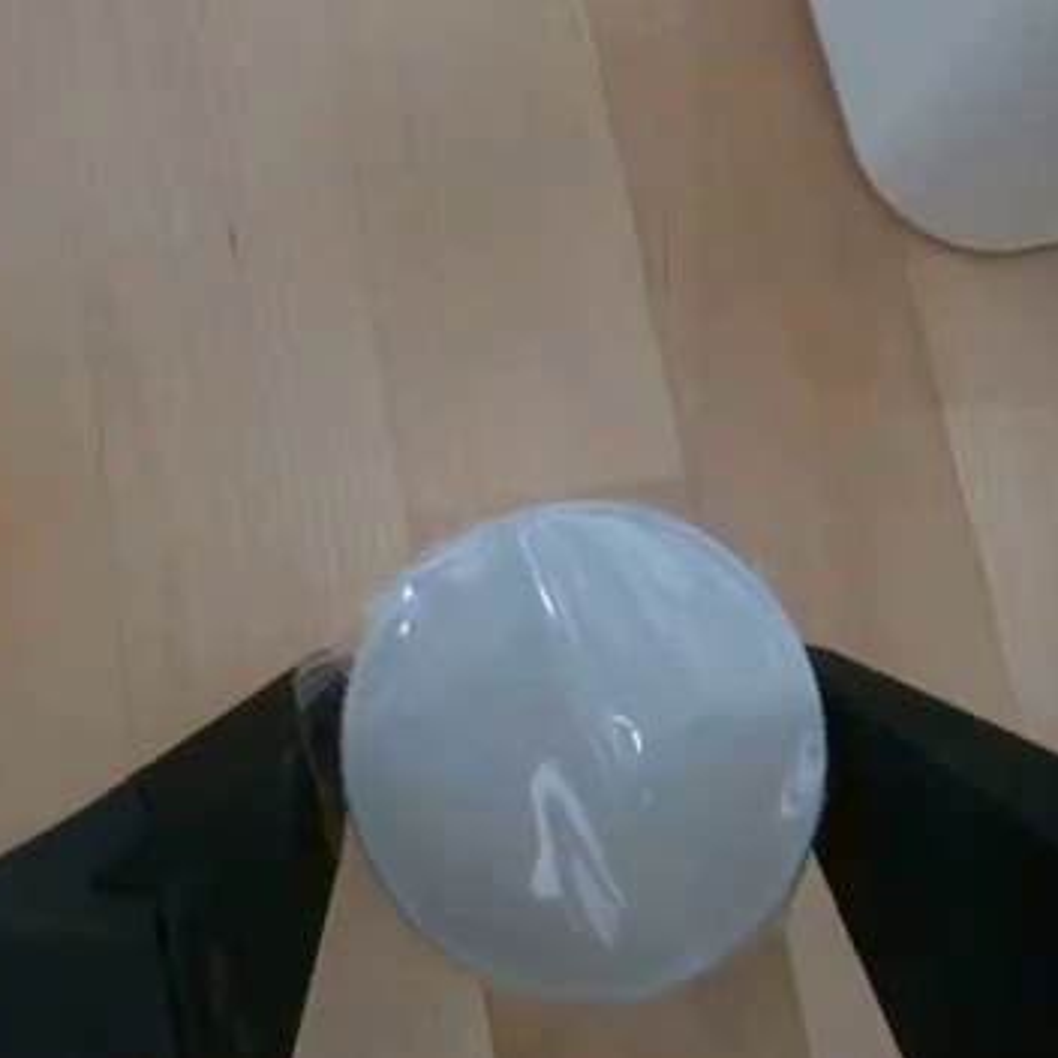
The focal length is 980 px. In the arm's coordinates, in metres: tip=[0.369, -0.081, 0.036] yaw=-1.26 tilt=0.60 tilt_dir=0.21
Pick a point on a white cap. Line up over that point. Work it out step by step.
White cap: at (584, 731)
Spot straight below the gripper: (582, 696)
Error right in the picture ~ -0.003 m
Error up in the picture ~ -0.004 m
Picture right, in the arm's axes = (cos(yaw), sin(yaw)) = (cos(-1.26), sin(-1.26)) = (0.306, -0.952)
Picture up, in the arm's axes = (-sin(yaw), cos(yaw)) = (0.952, 0.306)
Move = error right * picture right + error up * picture up = -0.003 * (0.306, -0.952) + (-0.004) * (0.952, 0.306) = (-0.005, 0.002) m
New position = tip + move = (0.369, -0.081) + (-0.005, 0.002) = (0.364, -0.079) m
Length of the move = sqrt((-0.005)**2 + 0.002**2) = 0.005 m
Lined up to begin with (within 0.02 m)? 0.005 < 0.02, so yes
